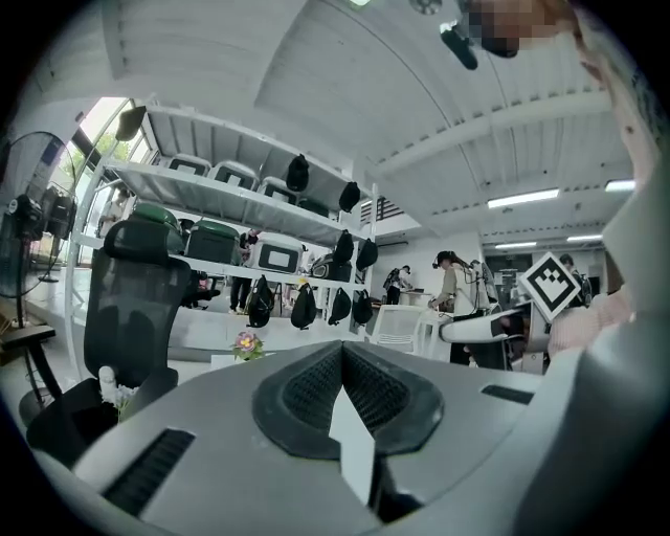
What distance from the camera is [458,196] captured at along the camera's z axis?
2.473m

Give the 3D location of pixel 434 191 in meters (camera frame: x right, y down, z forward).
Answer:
(1.814, -1.407, 2.527)

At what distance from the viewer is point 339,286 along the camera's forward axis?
1.099 metres

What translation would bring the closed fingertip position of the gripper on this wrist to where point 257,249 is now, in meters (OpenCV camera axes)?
(-0.485, -0.151, 0.762)

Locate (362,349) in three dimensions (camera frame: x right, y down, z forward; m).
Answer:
(0.016, 0.054, 0.094)

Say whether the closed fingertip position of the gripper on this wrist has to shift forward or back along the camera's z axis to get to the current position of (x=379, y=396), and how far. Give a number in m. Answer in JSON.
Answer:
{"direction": "back", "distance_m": 0.041}

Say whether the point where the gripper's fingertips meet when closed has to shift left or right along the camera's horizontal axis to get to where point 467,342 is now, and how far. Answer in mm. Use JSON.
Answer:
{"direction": "right", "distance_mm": 148}

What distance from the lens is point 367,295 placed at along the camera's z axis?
1.234m

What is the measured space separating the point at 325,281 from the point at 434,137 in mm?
2120

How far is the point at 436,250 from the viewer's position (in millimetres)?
4083

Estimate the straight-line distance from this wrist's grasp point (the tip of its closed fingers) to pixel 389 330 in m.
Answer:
1.396

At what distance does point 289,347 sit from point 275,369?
34.79 inches

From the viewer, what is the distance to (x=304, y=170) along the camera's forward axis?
2.907ft

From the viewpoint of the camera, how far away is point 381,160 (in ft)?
6.888

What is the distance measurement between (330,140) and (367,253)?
1663 mm

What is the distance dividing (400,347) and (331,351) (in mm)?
1535

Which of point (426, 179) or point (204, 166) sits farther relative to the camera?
point (426, 179)

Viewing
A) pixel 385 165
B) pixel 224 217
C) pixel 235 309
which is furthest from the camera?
pixel 235 309

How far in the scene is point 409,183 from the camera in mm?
2486

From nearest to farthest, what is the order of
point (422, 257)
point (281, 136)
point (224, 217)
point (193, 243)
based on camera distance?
point (193, 243) → point (224, 217) → point (281, 136) → point (422, 257)

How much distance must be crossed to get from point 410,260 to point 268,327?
442.6cm

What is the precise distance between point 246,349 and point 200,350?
0.439 m

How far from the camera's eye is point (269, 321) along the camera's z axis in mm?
1212

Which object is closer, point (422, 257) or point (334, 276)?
point (334, 276)

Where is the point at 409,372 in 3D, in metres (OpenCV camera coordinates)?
(0.035, 0.052, 0.065)

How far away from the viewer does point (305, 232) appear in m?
1.420

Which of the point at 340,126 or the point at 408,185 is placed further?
the point at 408,185
